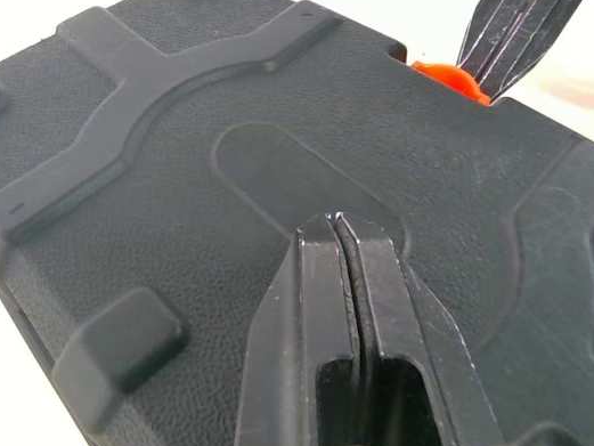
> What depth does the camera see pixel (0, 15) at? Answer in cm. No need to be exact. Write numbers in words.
Twenty-eight centimetres.
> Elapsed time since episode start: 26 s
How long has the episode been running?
26 s
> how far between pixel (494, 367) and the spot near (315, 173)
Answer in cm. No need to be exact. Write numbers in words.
Six centimetres.
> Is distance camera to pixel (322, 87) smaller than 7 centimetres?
No.
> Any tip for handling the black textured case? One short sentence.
Grip it by a raised edge or rib rather than the broad flat face.
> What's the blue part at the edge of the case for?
That part is orange, not blue; its purpose isn't clear.
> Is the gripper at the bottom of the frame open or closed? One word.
Closed
